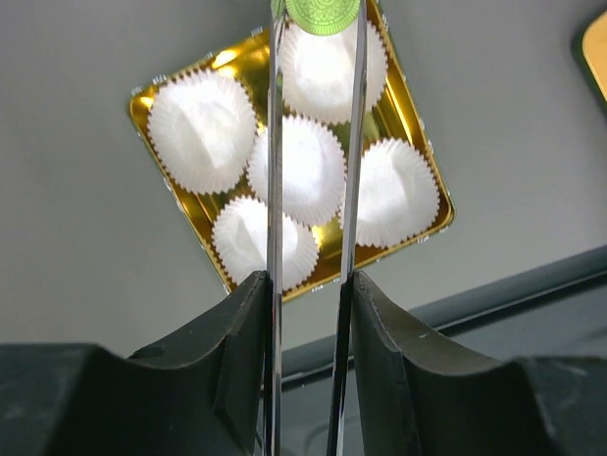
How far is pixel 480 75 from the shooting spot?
0.294 metres

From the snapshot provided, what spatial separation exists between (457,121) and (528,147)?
0.066 metres

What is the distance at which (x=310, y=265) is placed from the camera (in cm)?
29.0

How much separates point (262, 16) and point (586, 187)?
30.2 centimetres

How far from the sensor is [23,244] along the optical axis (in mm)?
305

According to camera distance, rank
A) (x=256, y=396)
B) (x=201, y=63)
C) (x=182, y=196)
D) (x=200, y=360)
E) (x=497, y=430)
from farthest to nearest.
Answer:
(x=182, y=196) → (x=201, y=63) → (x=256, y=396) → (x=200, y=360) → (x=497, y=430)

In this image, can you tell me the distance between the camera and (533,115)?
30.5 cm

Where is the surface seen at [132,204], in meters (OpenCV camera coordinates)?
(-0.135, -0.019, 0.303)

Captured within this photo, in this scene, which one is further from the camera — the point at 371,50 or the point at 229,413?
the point at 371,50

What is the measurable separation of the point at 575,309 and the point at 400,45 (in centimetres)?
28.6

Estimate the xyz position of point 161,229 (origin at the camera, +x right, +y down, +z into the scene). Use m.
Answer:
(-0.115, 0.002, 0.309)

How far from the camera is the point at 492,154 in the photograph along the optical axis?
31.1cm

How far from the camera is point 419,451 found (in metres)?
0.063

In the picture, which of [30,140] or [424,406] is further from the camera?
[30,140]

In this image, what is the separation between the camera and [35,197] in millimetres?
296

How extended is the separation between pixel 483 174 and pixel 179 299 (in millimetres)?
276

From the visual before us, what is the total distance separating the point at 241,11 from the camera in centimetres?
27.3
